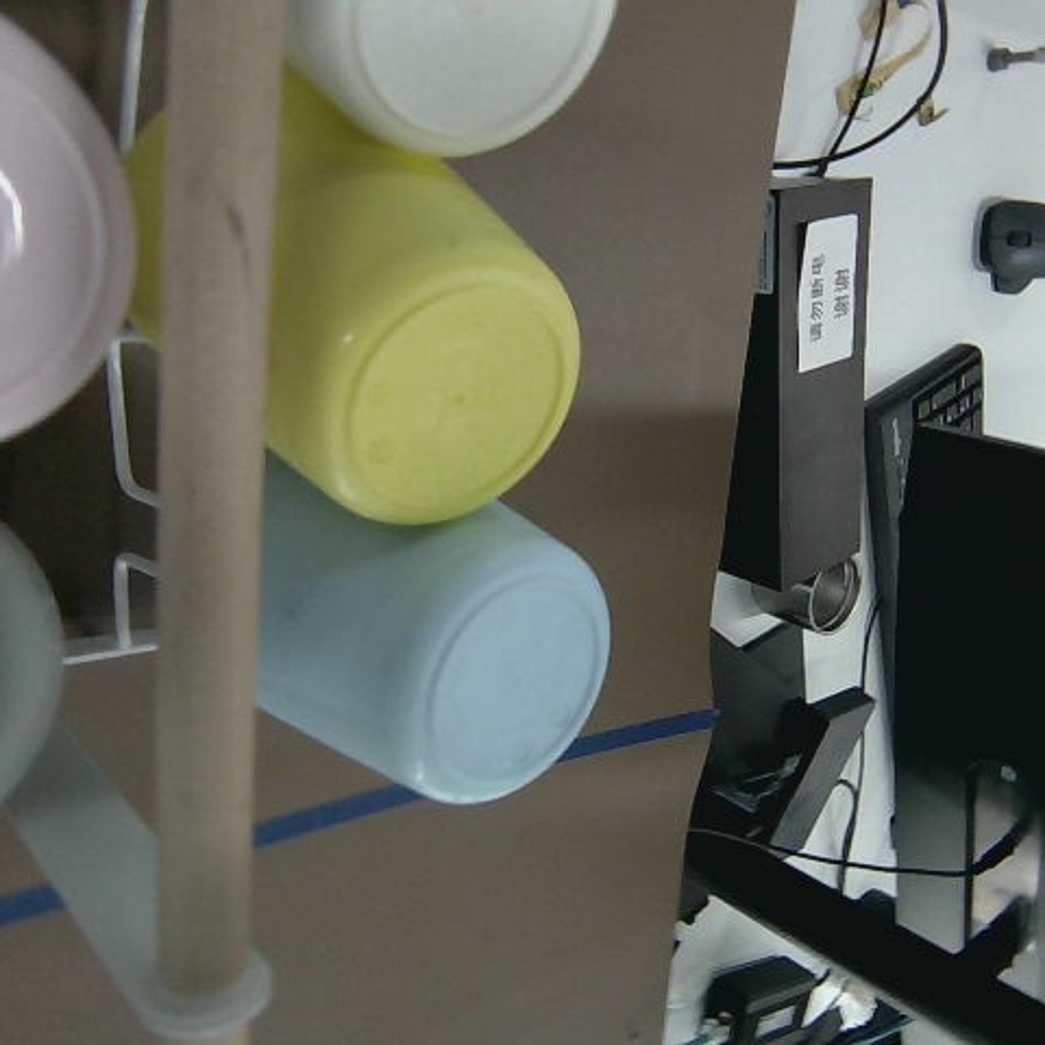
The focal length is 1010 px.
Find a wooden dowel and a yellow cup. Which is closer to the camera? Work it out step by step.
Wooden dowel: pixel (223, 42), depth ≈ 12.2 cm
Yellow cup: pixel (421, 327), depth ≈ 17.0 cm
Compare the depths: 12.2 < 17.0
Closer to the camera: wooden dowel
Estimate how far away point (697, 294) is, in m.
0.44
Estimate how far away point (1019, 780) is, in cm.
52.6
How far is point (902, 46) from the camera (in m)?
0.65
